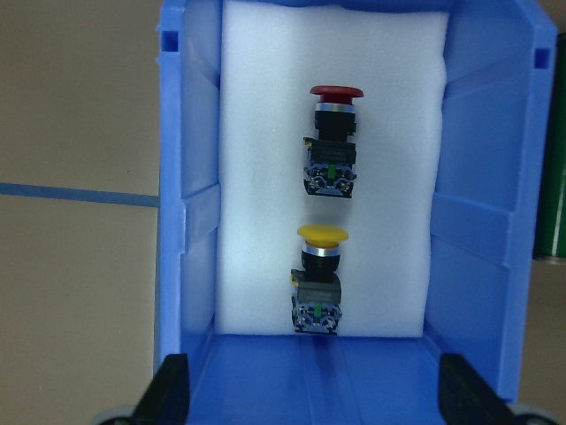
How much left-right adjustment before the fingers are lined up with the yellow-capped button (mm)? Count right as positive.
11

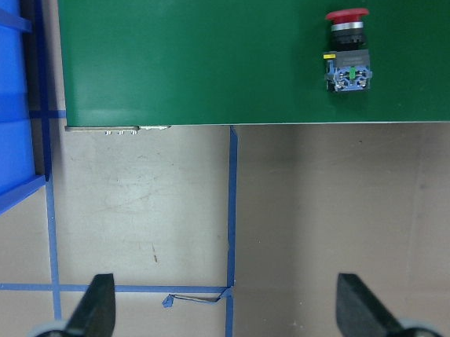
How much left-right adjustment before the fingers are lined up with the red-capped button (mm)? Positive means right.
133

